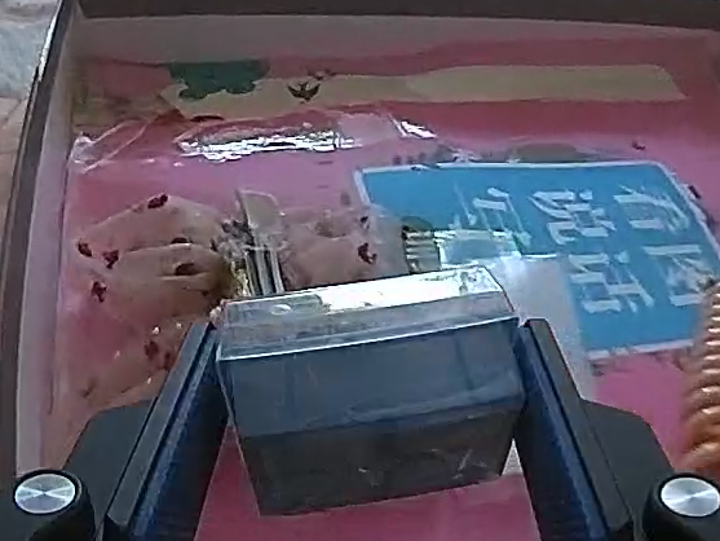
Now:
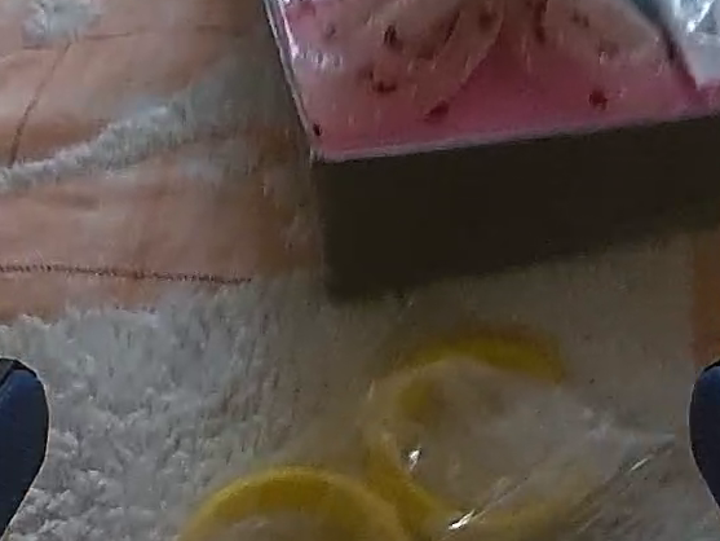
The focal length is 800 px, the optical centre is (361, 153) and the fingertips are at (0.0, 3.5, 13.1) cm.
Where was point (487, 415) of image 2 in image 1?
out of view
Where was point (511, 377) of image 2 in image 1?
out of view
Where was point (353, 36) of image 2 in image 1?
[109, 407]
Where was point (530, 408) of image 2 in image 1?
out of view
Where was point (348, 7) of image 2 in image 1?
[108, 370]
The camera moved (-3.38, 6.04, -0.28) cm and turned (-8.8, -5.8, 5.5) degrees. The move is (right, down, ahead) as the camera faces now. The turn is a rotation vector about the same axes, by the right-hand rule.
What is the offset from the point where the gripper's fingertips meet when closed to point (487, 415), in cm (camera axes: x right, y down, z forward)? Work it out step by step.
In image 1: out of view, so can't triangulate
Depth ~ 12.3 cm
Right of the camera ~ 2.0 cm
Down from the camera ~ 4.2 cm
From the fingertips = (right, down, depth) - fingertips = (2.0, 4.2, 12.3) - (0.0, 3.5, 13.1) = (2.0, 0.7, -0.8) cm
Between the fingers? maybe
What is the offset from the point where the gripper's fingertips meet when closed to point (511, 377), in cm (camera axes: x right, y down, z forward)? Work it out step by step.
In image 1: out of view, so can't triangulate
Depth ~ 12.7 cm
Right of the camera ~ 2.5 cm
Down from the camera ~ 3.7 cm
From the fingertips = (right, down, depth) - fingertips = (2.5, 3.7, 12.7) - (0.0, 3.5, 13.1) = (2.5, 0.2, -0.4) cm
Between the fingers? maybe
